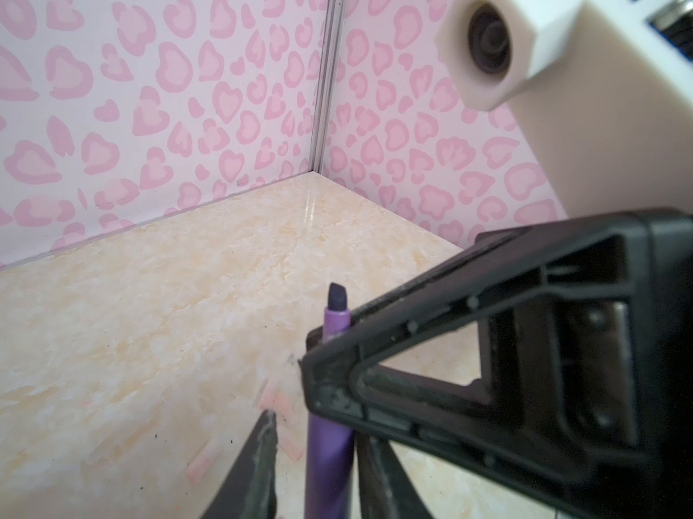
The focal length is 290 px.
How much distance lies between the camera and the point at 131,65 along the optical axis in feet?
1.44

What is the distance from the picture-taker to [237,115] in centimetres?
63.2

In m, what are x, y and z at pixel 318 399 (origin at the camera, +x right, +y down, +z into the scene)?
(-0.008, 0.036, 0.080)

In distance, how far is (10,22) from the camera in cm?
32.0

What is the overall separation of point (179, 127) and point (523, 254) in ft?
2.11

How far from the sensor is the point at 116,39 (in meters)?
0.41

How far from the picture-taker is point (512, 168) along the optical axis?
647mm

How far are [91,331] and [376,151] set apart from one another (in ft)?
2.33

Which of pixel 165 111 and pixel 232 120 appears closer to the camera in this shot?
pixel 165 111

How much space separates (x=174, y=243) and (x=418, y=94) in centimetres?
60.9

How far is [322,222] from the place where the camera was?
66.4 centimetres

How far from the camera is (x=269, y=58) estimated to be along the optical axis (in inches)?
24.87

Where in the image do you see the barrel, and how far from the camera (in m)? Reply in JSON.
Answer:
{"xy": [328, 463], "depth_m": 0.087}

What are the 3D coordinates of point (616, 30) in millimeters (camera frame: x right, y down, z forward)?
(58, -47, 70)

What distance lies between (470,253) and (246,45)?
0.68 metres

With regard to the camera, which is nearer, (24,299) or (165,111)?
(24,299)

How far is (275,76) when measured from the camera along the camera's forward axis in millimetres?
664
